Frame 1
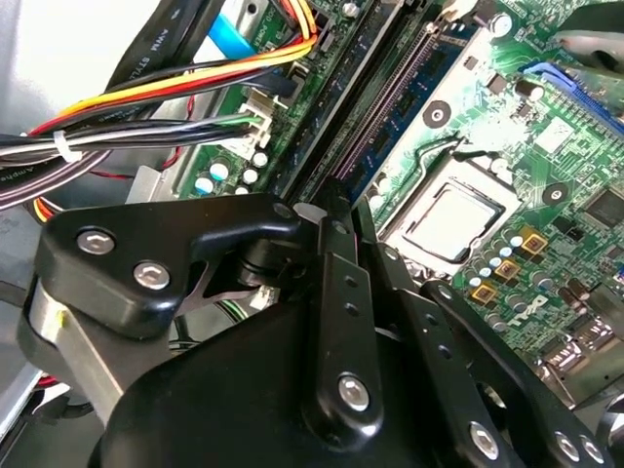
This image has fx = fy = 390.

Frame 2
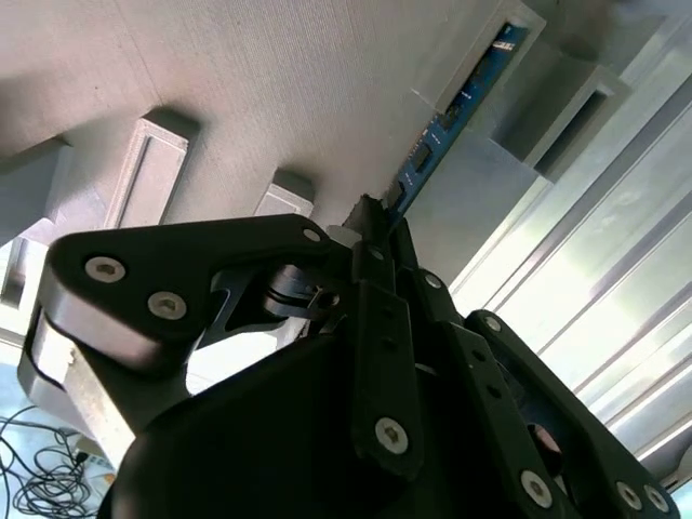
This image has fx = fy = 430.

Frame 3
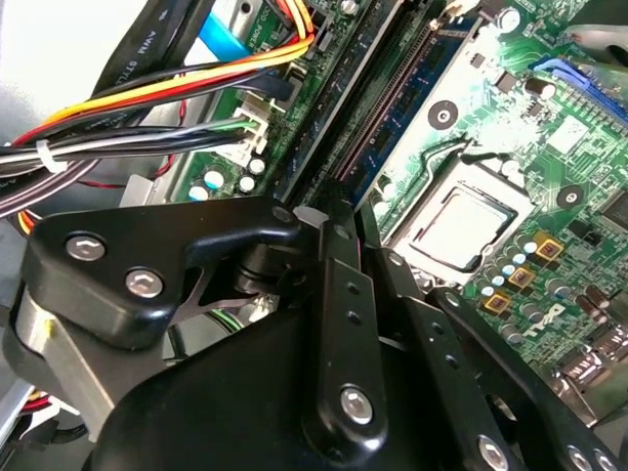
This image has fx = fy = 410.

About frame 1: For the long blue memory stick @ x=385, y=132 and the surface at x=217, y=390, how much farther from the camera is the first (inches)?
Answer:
3.5 inches
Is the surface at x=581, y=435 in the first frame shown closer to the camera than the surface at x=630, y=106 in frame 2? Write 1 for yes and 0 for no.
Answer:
1
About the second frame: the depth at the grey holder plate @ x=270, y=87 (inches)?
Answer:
5.7 inches
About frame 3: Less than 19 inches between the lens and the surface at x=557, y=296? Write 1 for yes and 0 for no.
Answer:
1
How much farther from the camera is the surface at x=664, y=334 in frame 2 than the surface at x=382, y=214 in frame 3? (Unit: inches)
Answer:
1.4 inches
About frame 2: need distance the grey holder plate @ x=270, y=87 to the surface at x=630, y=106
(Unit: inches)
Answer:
5.2 inches
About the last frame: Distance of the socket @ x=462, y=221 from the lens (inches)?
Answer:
7.1 inches
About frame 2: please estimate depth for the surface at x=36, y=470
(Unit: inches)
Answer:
53.9 inches
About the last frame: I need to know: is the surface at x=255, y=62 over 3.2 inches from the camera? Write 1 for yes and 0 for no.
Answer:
1
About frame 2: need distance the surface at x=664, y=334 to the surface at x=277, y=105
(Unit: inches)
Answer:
8.7 inches
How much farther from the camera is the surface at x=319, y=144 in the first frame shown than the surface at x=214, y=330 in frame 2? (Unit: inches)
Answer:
2.3 inches
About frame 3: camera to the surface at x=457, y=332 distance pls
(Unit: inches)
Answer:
4.5 inches
